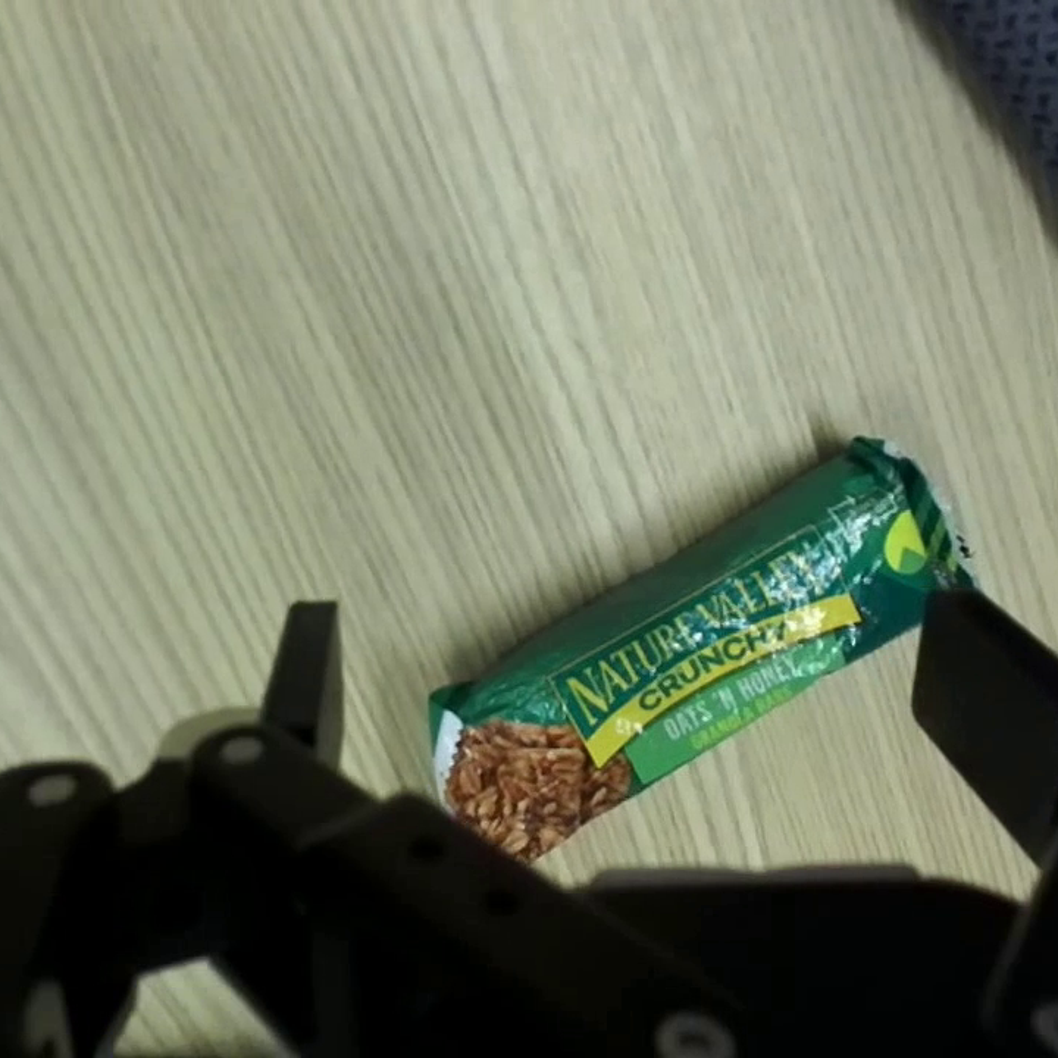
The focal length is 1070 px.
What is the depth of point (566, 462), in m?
0.239
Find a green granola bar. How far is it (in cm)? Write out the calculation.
Location: (678, 645)
Opposite edges: (643, 570), (740, 730)
Span in the image = √((740 − 643)² + (730 − 570)²) = 187 px
Physical span ≈ 4.1 cm
Distance from the camera = focal length × physical span / span in the image = 1070 × 4.1 / 187 = 23.5 cm
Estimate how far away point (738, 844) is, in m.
0.281
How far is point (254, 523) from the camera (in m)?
0.232
